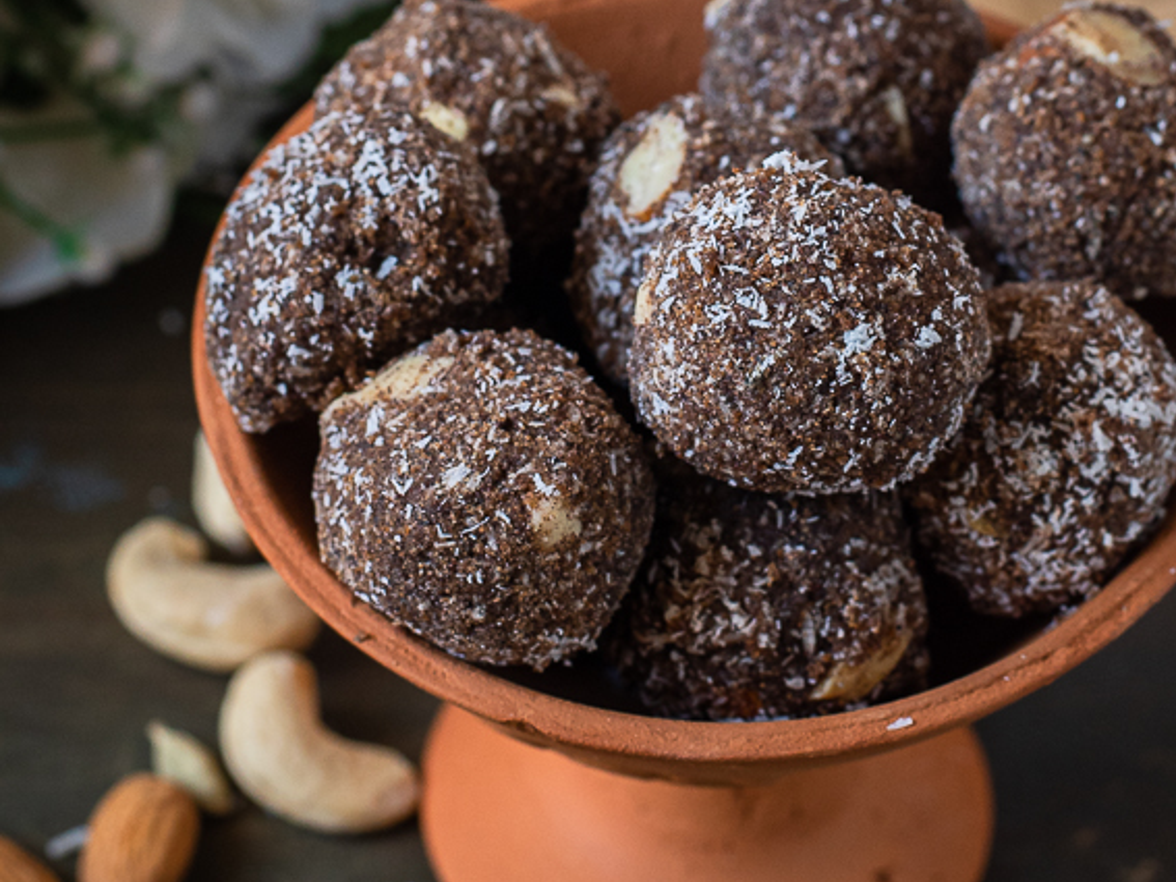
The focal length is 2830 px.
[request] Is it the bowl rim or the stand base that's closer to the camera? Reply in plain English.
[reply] Closer: the bowl rim
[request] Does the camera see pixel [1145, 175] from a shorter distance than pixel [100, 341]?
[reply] yes
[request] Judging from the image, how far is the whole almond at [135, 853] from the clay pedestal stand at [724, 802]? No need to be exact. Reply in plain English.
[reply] Straight line: 3 inches.
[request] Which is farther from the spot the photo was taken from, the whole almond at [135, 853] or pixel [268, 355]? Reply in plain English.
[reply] I think the whole almond at [135, 853].
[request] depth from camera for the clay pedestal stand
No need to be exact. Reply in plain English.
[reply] About 13 inches.
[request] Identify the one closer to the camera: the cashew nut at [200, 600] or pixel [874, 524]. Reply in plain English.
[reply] Pixel [874, 524] is in front.
